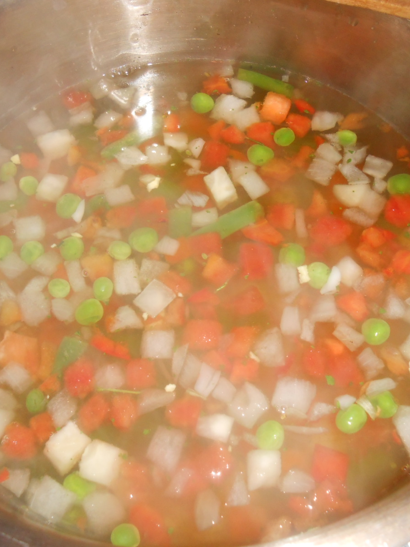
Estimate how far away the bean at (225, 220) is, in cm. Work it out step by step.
Endpoints: (195, 235), (258, 202)
Physical size: about 2.8 cm
Size in the image = sqrt((258 - 195)^2 + (235 - 202)^2) = 71 px
Focal length: about 550 px
Depth = focal length * physical size / size in the image = 550 * 2.8 / 71 = 21.7 cm
